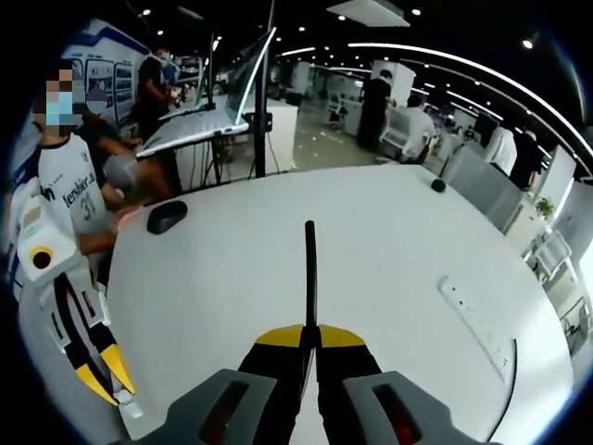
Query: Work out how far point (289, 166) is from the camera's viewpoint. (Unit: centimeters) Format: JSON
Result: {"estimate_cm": 208.7}
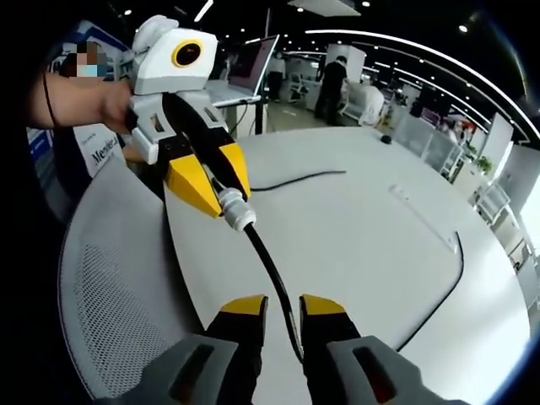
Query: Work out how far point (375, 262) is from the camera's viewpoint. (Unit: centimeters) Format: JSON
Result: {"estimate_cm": 28.4}
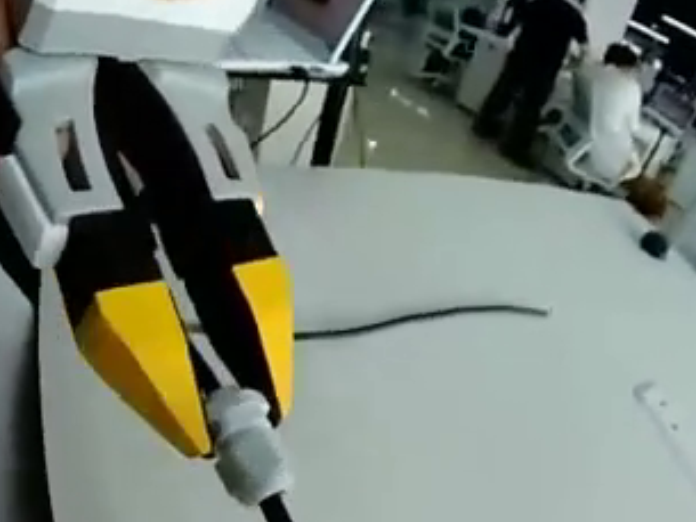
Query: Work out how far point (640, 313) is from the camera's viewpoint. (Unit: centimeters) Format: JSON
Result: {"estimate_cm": 62.0}
